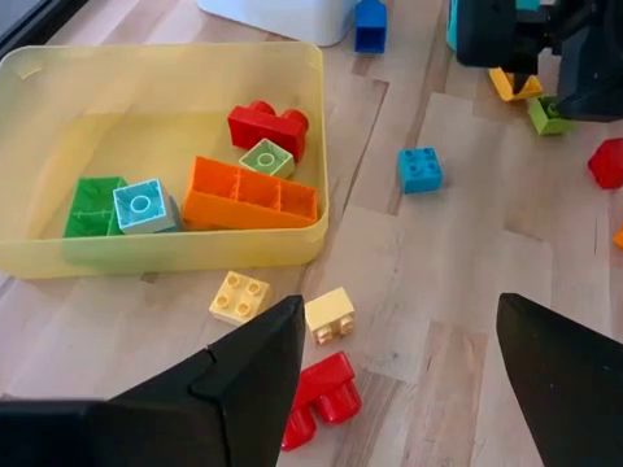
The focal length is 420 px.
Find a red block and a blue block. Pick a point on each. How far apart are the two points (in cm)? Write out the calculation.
Red block: at (613, 162), depth ~ 35.9 cm
Blue block: at (419, 169), depth ~ 35.6 cm
Difference across the image ~ 16.7 cm
Depth difference = 35.9 - 35.6 = 0.3 cm
Straight-line distance = sqrt(difference across the image**2 + depth difference**2) = sqrt(16.7**2 + 0.3**2) = 16.7 cm
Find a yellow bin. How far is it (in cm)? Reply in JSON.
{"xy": [96, 110], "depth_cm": 39.1}
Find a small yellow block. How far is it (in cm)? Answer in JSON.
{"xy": [330, 310], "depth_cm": 28.0}
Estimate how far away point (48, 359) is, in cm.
28.7
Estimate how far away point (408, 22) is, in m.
0.482
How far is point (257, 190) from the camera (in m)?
0.324
